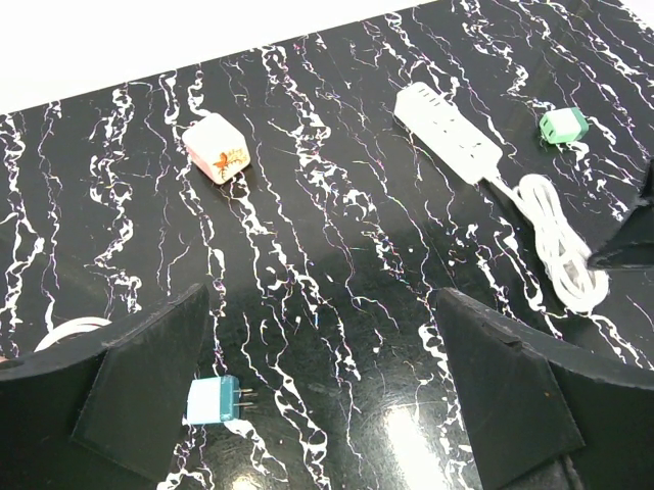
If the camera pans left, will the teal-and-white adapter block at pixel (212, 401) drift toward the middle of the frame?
Yes
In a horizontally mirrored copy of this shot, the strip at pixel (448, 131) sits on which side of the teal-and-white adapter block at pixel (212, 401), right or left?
Left
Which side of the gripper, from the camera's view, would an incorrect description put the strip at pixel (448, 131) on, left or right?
Left
